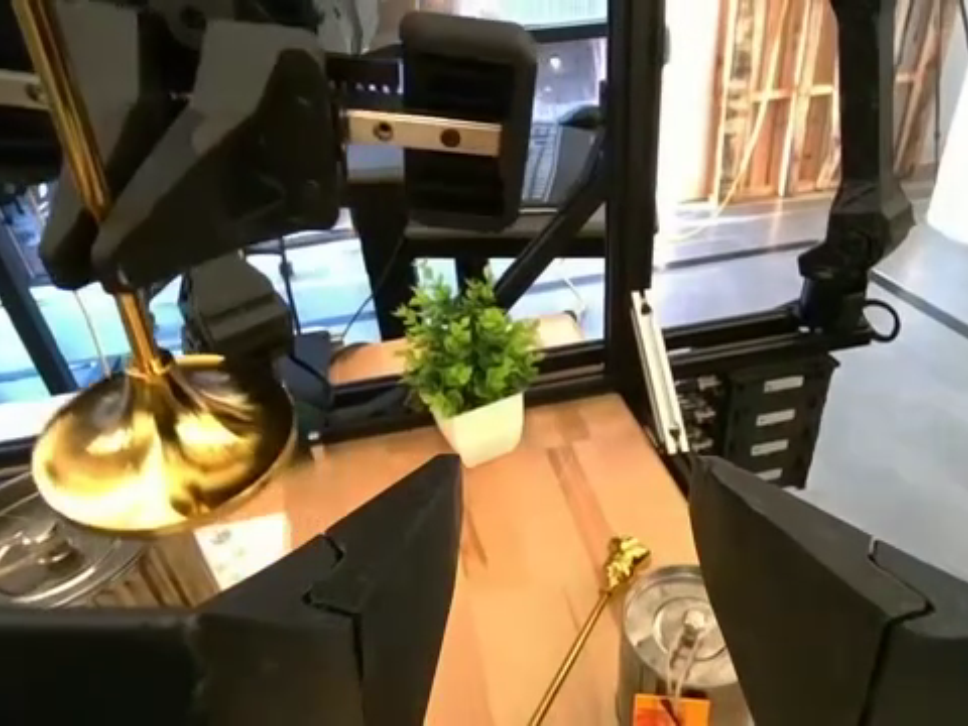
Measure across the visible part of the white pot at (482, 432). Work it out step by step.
True size ≈ 6.8 cm
Edge pixels: (448, 441), (523, 424)
Size in the image = √((523 - 448)² + (441 - 424)²) = 77 px
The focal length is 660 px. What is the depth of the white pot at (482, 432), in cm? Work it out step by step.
Depth = focal length × true size / size in the image = 660 × 6.8 / 77 = 58.3 cm
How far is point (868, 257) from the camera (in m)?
0.647
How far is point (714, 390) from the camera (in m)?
0.704
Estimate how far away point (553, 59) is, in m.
3.256
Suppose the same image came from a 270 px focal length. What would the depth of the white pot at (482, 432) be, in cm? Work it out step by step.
Depth = focal length × true size / size in the image = 270 × 6.8 / 77 = 23.8 cm
